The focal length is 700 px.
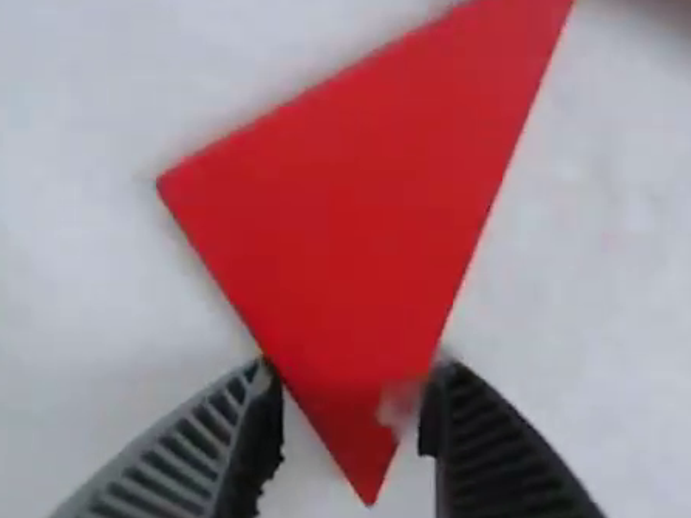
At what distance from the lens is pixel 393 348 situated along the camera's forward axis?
0.122 m

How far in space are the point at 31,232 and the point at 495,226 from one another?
77 mm

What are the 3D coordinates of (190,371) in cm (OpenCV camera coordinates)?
(-2.8, 2.1, 12.7)

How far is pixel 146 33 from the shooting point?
0.343ft

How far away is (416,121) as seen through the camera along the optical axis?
10.8 centimetres

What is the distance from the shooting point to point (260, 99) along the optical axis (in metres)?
0.109

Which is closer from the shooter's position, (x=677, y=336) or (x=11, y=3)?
(x=11, y=3)

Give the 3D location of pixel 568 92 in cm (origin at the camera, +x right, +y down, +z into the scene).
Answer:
(3.4, -2.5, 10.6)

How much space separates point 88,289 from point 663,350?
3.94 inches

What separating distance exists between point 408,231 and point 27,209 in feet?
0.205

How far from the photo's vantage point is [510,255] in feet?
0.385

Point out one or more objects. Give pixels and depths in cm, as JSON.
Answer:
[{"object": "red triangle", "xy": [376, 226], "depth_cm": 11.4}]

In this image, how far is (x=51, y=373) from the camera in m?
0.125

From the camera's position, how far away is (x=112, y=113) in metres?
0.109

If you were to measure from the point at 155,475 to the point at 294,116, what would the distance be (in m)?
0.056

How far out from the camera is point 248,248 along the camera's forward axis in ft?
0.377
